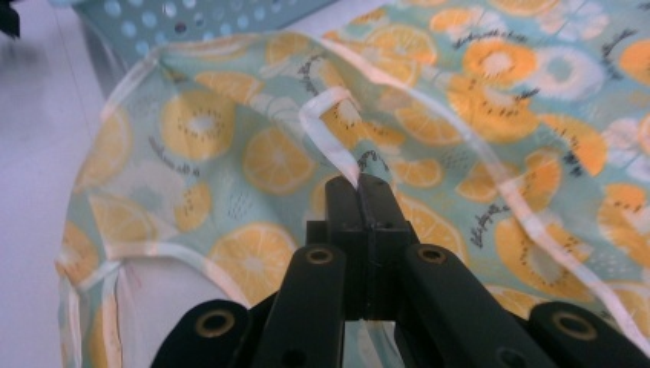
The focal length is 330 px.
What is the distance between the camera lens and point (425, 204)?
18.7 centimetres

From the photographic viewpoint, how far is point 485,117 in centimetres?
19.8

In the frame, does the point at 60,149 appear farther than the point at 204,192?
Yes

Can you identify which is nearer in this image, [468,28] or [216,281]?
[216,281]

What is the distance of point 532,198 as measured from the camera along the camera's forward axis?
0.176 meters

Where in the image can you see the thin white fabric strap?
(328, 141)

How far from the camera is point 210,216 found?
20.0 cm

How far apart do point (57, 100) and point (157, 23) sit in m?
0.132

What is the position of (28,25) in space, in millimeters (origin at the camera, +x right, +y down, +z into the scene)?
(-313, -167, 350)

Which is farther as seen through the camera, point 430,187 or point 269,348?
point 430,187

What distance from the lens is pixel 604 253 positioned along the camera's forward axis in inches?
6.18

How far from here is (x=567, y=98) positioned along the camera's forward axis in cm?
20.2

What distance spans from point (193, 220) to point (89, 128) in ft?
0.454

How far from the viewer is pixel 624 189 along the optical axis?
0.169 metres

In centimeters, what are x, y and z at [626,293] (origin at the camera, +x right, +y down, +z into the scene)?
(13.6, 5.0, 14.9)

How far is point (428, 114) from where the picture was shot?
19.1 cm

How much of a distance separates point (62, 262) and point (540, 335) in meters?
0.245

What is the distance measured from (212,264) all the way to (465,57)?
0.700ft
